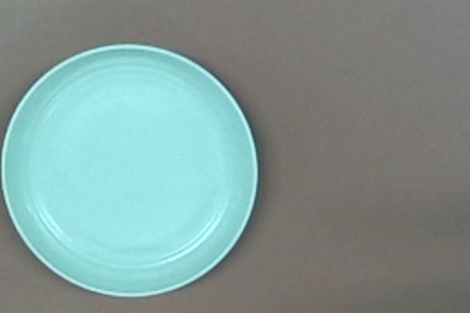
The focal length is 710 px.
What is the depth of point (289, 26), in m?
0.550
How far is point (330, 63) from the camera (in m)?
0.556
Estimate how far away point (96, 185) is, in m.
0.569
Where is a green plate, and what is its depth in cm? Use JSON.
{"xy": [128, 158], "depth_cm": 56.5}
